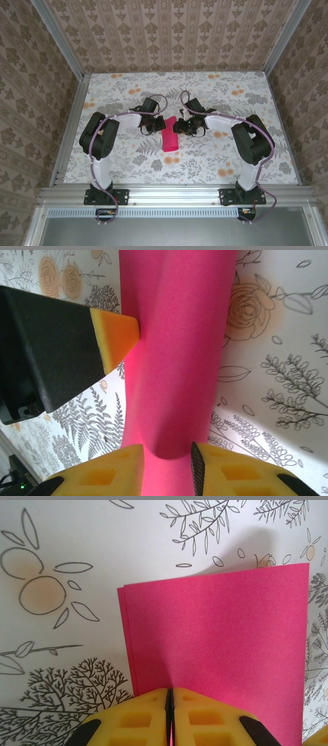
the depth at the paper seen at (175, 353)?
around 10.2 cm
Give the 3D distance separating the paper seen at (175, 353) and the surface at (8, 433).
around 49.2 cm
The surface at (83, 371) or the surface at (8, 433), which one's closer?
the surface at (83, 371)
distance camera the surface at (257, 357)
around 9.6 cm
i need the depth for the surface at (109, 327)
around 10.8 cm
